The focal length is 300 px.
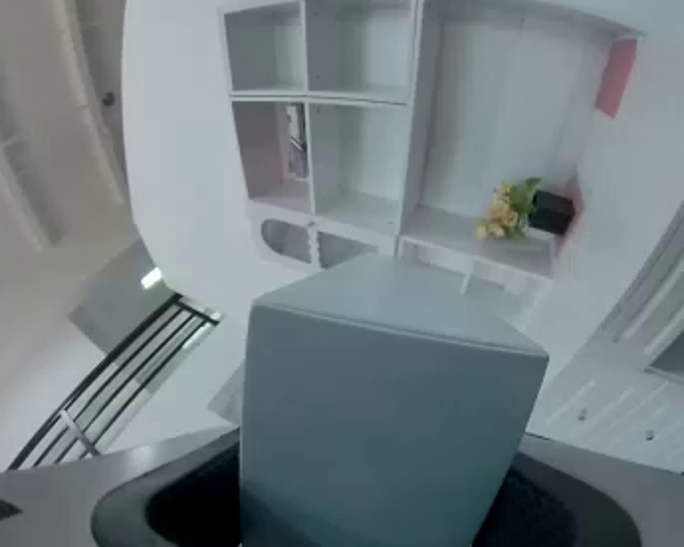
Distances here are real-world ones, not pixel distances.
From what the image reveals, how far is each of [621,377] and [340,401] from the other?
0.786 m

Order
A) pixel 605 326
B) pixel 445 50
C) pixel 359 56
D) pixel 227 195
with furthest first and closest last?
pixel 227 195
pixel 359 56
pixel 445 50
pixel 605 326

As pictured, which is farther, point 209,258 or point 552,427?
point 209,258

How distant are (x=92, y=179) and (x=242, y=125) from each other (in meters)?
3.481

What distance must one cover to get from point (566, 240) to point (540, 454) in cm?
99.5

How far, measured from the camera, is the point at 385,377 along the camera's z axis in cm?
6.6

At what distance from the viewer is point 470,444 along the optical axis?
66 millimetres

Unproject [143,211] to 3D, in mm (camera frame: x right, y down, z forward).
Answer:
(-1695, -537, 2306)

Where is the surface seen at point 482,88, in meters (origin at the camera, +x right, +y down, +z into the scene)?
(0.449, -0.610, 0.827)

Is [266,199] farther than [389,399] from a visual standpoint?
Yes

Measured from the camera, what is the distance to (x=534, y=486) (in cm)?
5.8

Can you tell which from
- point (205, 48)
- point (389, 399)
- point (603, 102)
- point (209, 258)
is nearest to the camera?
point (389, 399)

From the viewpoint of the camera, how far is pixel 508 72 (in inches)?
29.82

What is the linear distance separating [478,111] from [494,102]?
62 mm

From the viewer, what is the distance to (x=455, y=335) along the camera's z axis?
0.064 meters

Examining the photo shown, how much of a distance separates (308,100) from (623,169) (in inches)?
34.85

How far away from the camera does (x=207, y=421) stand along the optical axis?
2109 mm

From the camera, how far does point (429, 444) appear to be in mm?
67

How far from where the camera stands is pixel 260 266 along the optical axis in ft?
6.502

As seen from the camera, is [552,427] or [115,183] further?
[115,183]

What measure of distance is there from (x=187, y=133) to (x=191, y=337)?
7.055 ft

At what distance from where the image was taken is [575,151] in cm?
78.4

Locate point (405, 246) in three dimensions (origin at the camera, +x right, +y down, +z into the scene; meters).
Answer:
(0.236, -0.101, 1.095)
